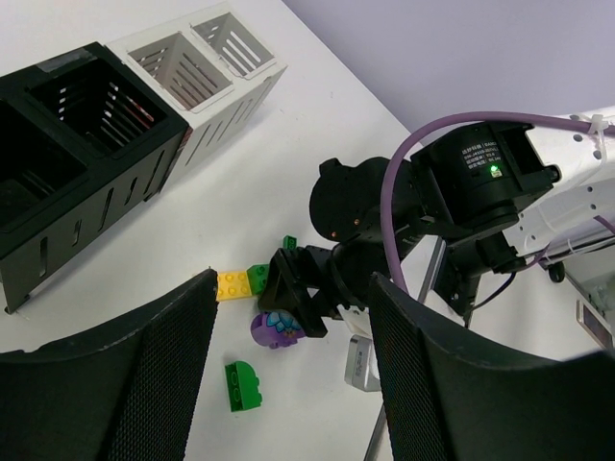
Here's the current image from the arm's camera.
Laterally, the small purple lego located at (276, 330) lies away from the gripper tips by 29 millimeters to the left.
The gripper's remaining advance to be level with the small purple lego located at (276, 330) is 100 millimeters.
